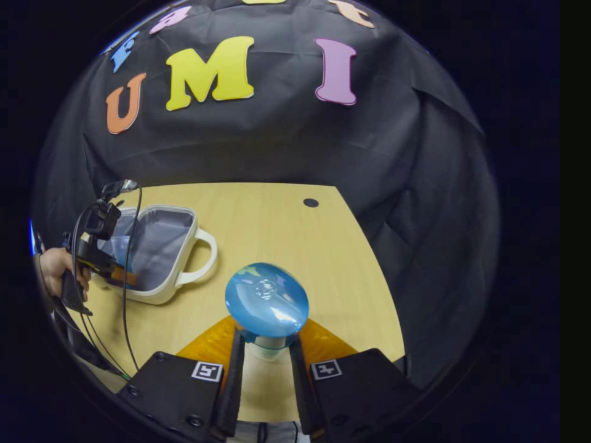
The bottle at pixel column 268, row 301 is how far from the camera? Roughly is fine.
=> ~0.08 metres
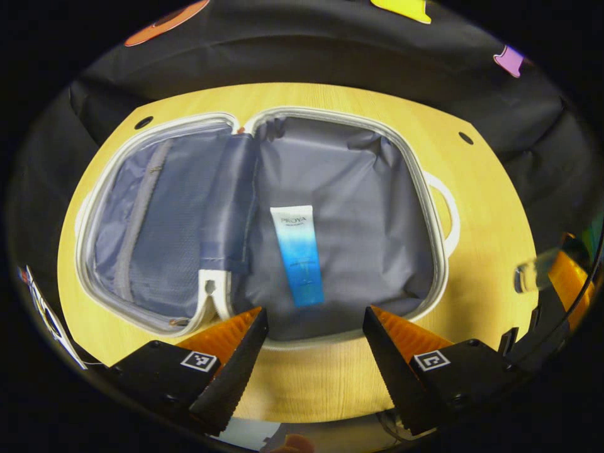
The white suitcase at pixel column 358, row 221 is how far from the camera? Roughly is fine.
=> ~0.23 metres
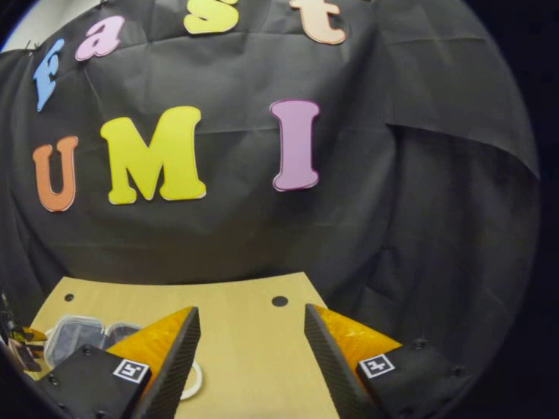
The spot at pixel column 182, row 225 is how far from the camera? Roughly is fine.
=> ~0.71 metres
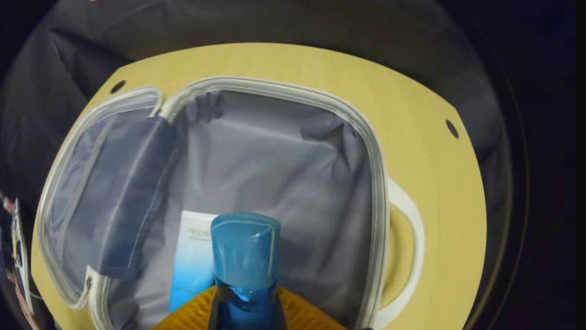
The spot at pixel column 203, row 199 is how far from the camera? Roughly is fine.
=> ~0.22 metres
